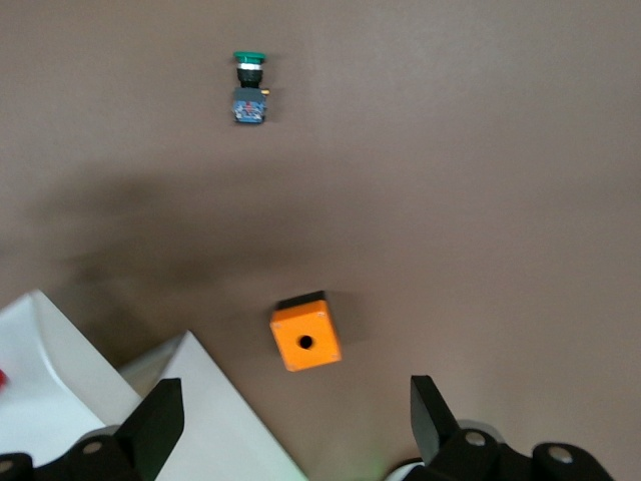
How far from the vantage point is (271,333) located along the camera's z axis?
58.3cm

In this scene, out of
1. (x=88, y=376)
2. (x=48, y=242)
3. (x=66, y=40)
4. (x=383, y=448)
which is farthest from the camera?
(x=383, y=448)

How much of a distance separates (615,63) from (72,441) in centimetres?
79.5

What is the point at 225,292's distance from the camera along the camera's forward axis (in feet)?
1.846

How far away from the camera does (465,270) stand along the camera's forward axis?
1.786 ft

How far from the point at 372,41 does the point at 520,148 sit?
0.229 meters

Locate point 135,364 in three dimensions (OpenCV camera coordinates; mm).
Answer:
(-282, 184, 581)

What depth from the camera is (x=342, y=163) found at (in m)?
0.500

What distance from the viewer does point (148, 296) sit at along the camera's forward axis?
567 mm

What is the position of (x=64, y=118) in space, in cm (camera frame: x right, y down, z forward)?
(-32.9, -15.7, 48.9)

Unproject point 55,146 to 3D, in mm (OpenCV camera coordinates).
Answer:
(-349, -124, 500)

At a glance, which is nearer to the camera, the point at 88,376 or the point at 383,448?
the point at 88,376

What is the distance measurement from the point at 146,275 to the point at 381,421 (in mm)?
435

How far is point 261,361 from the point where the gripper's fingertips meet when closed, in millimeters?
461

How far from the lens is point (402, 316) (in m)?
0.570

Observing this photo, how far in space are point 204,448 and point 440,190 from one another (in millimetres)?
441

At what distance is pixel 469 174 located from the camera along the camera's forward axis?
1.645ft

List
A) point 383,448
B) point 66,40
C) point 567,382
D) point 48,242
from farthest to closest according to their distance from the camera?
point 383,448
point 567,382
point 48,242
point 66,40

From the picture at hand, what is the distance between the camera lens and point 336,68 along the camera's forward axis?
46.4cm

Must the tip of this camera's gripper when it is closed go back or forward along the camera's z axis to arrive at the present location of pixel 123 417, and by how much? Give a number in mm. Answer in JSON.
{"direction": "forward", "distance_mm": 219}

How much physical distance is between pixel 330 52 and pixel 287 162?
14.1cm

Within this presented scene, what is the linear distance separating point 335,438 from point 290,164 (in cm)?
45.7

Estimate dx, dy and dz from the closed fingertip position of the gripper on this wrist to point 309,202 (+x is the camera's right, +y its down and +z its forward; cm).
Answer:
(-0.6, -11.2, 35.4)

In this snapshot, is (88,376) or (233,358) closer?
(88,376)

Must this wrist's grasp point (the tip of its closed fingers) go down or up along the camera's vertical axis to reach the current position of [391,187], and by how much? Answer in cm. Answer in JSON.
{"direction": "up", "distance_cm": 13.1}

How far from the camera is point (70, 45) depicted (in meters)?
0.461
